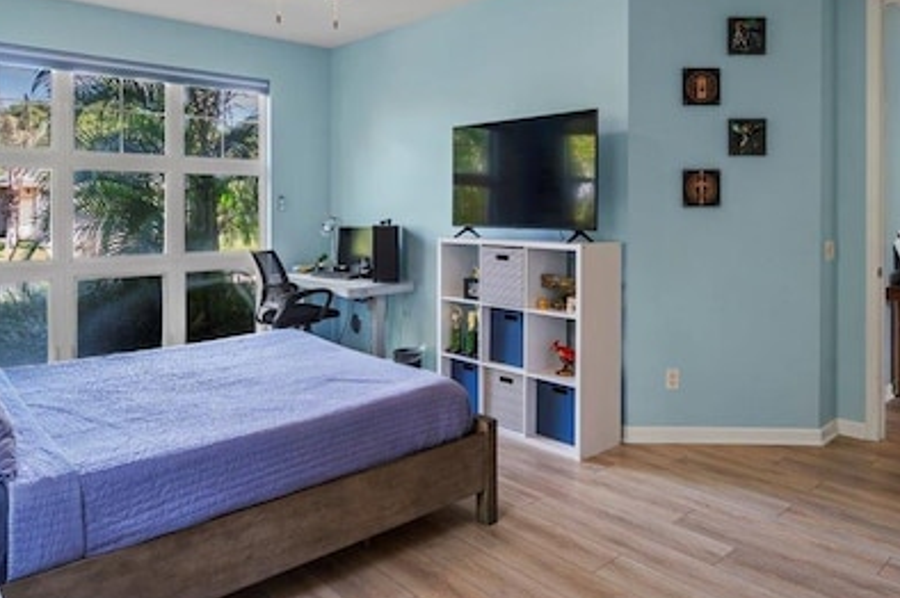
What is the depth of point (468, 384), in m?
4.17
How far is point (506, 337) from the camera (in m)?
3.90
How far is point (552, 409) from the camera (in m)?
3.67
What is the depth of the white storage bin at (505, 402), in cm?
389.8
